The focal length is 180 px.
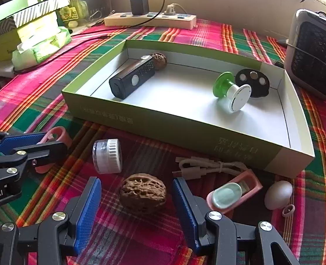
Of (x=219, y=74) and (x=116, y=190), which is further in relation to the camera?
(x=219, y=74)

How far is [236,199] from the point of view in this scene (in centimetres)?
10.5

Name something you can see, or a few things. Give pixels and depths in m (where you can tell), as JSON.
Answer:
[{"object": "coiled white cable", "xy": [209, 167]}, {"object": "pink clip", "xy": [58, 134], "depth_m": 0.151}, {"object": "green-and-white spool", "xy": [232, 89], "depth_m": 0.173}, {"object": "brown walnut", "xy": [144, 193], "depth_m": 0.103}, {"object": "pink-and-mint case", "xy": [232, 194], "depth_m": 0.107}, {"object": "small white-capped jar", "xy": [107, 156], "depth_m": 0.122}]

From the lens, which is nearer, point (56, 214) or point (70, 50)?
point (56, 214)

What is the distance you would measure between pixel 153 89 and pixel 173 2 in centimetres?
49.6

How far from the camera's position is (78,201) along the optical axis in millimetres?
83

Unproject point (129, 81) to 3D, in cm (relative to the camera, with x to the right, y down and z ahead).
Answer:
(-3.6, -5.7, 19.2)

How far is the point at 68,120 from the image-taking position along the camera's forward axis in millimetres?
180

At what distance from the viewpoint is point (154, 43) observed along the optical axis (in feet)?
0.775

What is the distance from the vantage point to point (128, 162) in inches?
5.82

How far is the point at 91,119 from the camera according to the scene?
17.1cm

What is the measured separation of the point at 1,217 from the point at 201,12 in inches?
27.12

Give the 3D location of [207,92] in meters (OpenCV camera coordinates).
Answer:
(0.054, -0.047, 0.208)

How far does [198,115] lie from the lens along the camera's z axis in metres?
0.182

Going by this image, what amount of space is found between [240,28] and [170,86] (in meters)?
0.399

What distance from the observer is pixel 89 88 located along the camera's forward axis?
7.66 inches

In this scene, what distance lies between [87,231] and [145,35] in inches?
14.84
